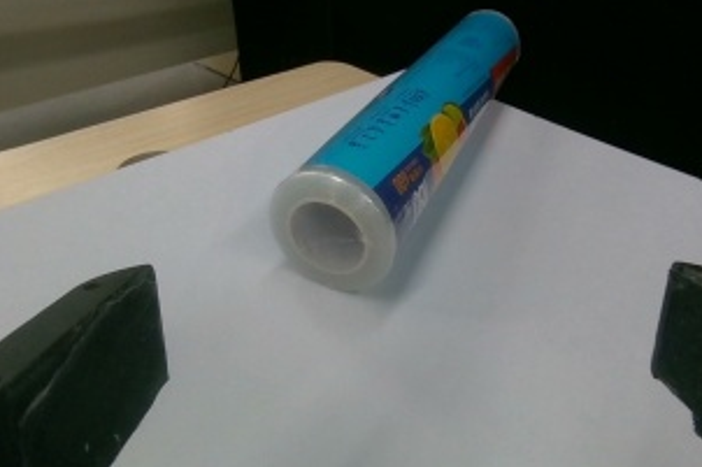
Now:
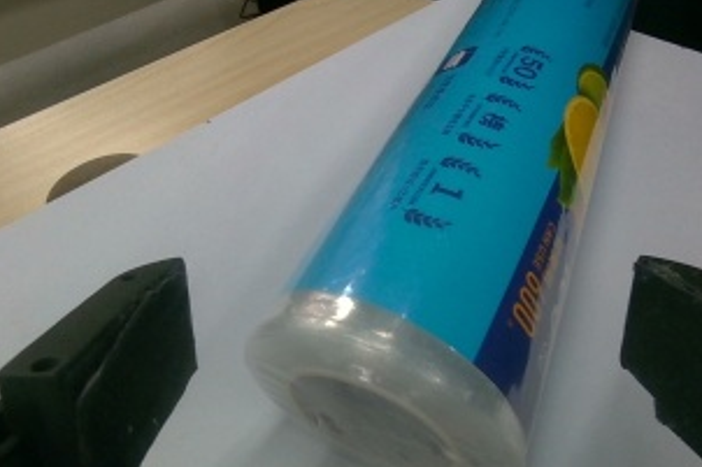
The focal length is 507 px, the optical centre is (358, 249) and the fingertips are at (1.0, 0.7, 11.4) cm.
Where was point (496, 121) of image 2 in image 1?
[395, 116]
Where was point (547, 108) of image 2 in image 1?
[422, 114]
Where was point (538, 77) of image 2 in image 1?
[420, 102]
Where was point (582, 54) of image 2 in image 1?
[448, 97]
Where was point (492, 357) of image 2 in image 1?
[383, 193]
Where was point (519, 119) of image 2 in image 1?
[407, 116]
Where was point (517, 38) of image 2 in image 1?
[414, 85]
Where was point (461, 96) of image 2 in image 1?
[382, 105]
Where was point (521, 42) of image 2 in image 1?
[415, 87]
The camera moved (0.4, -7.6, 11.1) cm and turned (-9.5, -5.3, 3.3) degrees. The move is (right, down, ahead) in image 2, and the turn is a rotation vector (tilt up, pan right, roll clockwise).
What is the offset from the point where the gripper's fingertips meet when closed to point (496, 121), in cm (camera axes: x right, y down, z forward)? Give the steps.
Same point in image 1: (395, 116)
Lens distortion: small
With the camera's turn undone = (395, 116) rotated by (9.5, 5.3, -3.3) degrees = (436, 16)
Shift in y = 16 − 121 = -105 px
Pixels from centre = 16 − 249 = -233 px
Depth = (focal length × move down − pixels from centre × move ahead) / shift = (507 × (-7.6) − (-233) × 11.1) / (-105) = (-3853.2 − (-2586.3)) / (-105) = -1266.9 / (-105) = 12.1 cm
Right of the camera = (x − centre x) × depth / focal length = (496 − 358) × 12.1 / 507 = 3.3 cm
Down from the camera = (y − centre y) × depth / focal length = (121 − 249) × 12.1 / 507 = -3.1 cm
From the fingertips = (right, down, depth) − fingertips = (3.3, -3.1, 12.1) − (1.0, 0.7, 11.4) = (2.3, -3.8, 0.7) cm
Is that point where the fingertips would close? no
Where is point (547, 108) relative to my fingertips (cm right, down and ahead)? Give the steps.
Same point in image 1: (422, 114)
Lens distortion: small
With the camera's turn undone = (422, 114) rotated by (9.5, 5.3, -3.3) degrees = (465, 11)
Shift in y = 11 − 108 = -97 px
Pixels from centre = 11 − 249 = -238 px
Depth = (focal length × move down − pixels from centre × move ahead) / shift = (507 × (-7.6) − (-238) × 11.1) / (-97) = (-3853.2 − (-2641.8)) / (-97) = -1211.4 / (-97) = 12.5 cm
Right of the camera = (x − centre x) × depth / focal length = (547 − 358) × 12.5 / 507 = 4.7 cm
Down from the camera = (y − centre y) × depth / focal length = (108 − 249) × 12.5 / 507 = -3.5 cm
From the fingertips = (right, down, depth) − fingertips = (4.7, -3.5, 12.5) − (1.0, 0.7, 11.4) = (3.7, -4.2, 1.1) cm
Is that point where the fingertips would close? no
